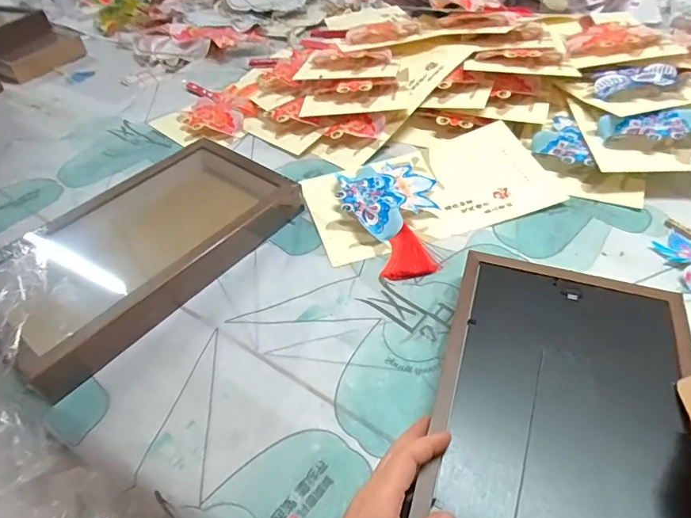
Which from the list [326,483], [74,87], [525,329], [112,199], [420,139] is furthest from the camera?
[74,87]

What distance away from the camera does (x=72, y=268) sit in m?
0.52

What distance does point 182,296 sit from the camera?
19.57 inches

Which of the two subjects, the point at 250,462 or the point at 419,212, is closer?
the point at 250,462

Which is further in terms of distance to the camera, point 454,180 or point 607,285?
point 454,180

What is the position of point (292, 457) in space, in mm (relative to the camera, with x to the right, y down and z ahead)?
(-45, 168, 383)

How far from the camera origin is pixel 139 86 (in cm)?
90.7

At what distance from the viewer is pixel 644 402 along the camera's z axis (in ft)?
1.16

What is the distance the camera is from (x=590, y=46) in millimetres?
743

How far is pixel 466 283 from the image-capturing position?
0.45 meters

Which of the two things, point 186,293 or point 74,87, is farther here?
point 74,87

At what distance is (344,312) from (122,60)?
87.9 cm

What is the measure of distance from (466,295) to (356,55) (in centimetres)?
50.6

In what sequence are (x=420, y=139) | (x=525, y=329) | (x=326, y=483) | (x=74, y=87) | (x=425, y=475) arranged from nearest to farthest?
(x=425, y=475) → (x=326, y=483) → (x=525, y=329) → (x=420, y=139) → (x=74, y=87)

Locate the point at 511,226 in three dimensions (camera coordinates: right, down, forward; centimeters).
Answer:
(21.2, -4.1, 56.3)

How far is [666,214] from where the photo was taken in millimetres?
566

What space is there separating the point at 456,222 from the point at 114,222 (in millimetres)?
443

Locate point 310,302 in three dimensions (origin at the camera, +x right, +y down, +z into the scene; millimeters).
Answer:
(-39, 47, 493)

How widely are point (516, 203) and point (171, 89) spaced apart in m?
0.70

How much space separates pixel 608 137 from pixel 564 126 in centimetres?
6.8

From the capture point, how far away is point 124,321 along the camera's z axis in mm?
444

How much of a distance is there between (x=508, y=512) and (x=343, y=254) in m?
0.31

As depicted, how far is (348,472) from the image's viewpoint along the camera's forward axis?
372 mm
